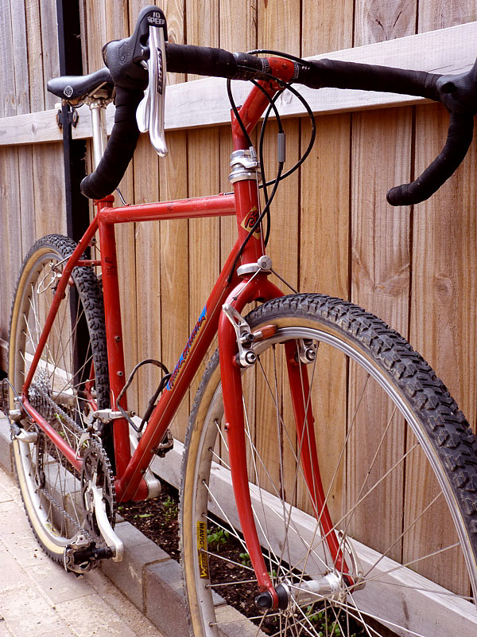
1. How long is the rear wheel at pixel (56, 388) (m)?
Approximately 0.6m.
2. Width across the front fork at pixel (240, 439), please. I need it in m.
Close to 0.1m.
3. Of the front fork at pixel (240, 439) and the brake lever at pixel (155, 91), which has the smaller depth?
The brake lever, by the look of it.
